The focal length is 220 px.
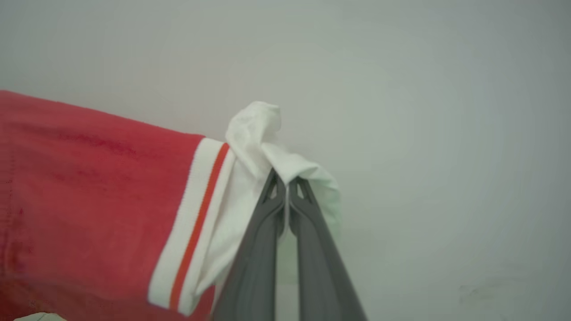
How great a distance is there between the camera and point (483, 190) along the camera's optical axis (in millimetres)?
270

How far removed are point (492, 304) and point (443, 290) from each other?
10.1 cm

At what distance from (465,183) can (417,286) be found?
17.5 centimetres

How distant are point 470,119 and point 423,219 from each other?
13.7cm

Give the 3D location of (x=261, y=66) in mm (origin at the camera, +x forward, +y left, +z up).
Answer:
(234, 25, 98)

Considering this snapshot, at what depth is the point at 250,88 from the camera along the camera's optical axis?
0.799ft

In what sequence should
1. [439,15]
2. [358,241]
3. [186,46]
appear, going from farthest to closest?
[358,241]
[186,46]
[439,15]

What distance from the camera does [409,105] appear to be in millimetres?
240

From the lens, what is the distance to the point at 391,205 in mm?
282

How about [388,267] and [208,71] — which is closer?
[208,71]

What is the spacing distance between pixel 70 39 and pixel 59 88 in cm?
6.2

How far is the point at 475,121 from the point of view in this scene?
0.243m

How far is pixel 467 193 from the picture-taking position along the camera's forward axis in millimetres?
272

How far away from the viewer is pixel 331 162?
0.267 meters

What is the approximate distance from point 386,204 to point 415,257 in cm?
10.3

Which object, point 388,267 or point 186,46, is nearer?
point 186,46

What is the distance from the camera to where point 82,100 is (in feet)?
0.842

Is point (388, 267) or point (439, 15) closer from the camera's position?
point (439, 15)

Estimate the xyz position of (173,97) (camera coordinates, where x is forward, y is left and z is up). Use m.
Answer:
(0.251, 0.129, 0.069)

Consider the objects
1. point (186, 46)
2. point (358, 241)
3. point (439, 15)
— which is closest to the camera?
point (439, 15)

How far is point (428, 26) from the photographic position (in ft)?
0.578

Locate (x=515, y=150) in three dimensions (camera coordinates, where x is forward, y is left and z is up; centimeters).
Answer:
(25.1, -28.0, 0.9)

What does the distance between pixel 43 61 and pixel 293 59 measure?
30.0 cm
